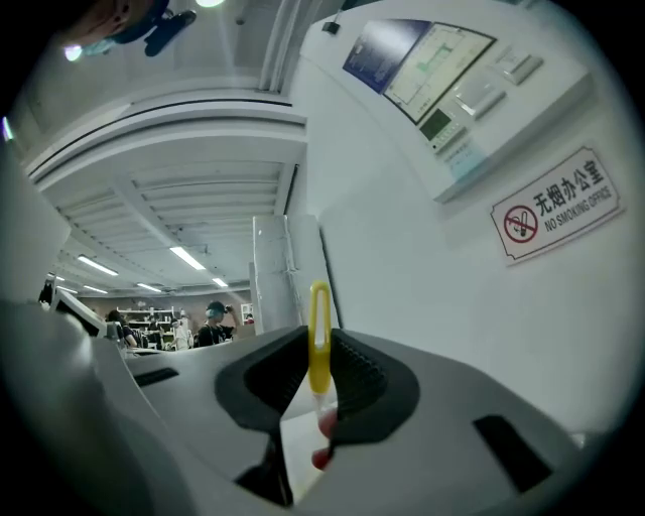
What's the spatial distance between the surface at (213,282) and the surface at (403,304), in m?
6.208 metres.
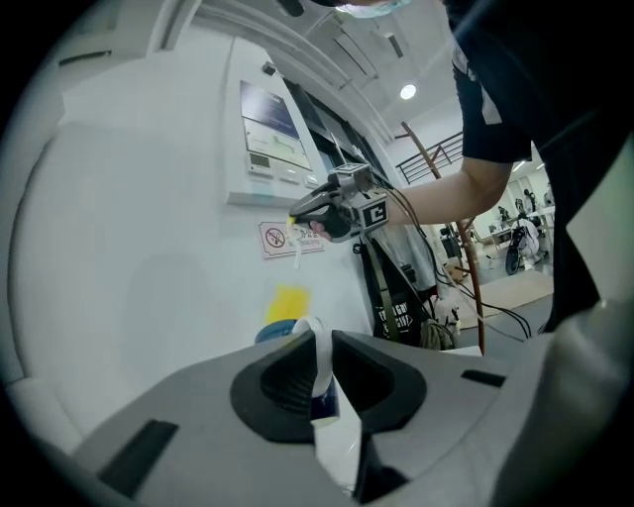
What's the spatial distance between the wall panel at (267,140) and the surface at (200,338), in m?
0.665 metres.
